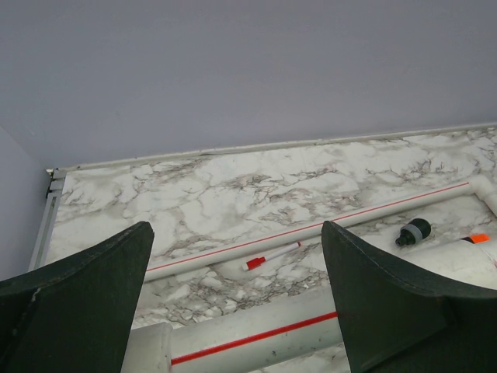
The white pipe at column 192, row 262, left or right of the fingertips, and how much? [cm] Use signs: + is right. -9.5
